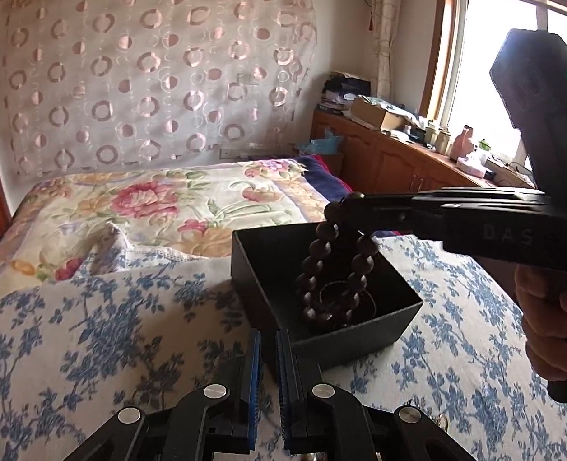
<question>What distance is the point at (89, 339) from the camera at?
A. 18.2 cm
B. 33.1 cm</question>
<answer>A. 18.2 cm</answer>
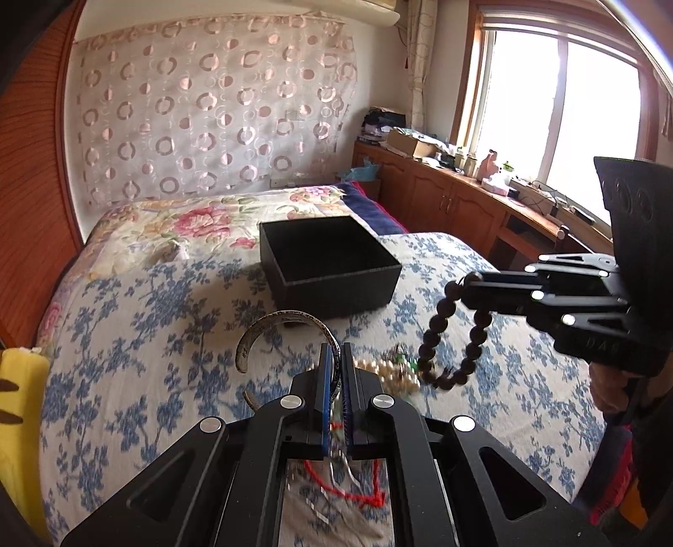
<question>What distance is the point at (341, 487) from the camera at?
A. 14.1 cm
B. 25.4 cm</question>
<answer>A. 14.1 cm</answer>
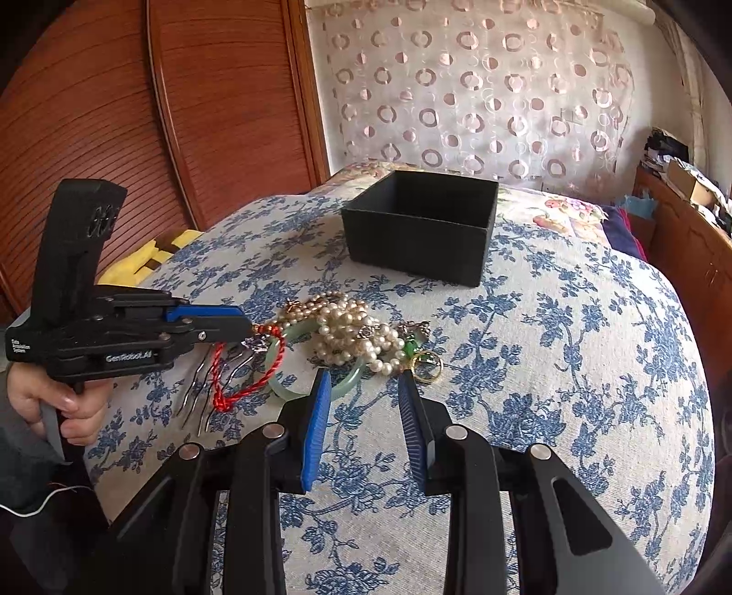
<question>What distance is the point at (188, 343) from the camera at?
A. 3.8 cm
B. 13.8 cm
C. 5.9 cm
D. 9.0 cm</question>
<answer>B. 13.8 cm</answer>
